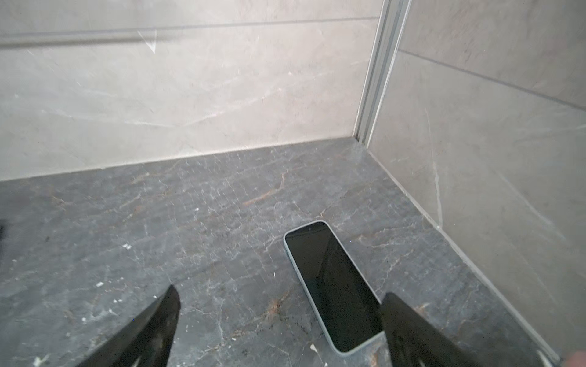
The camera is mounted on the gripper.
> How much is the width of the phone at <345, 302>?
7.4 cm
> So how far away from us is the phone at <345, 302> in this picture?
24.0 cm
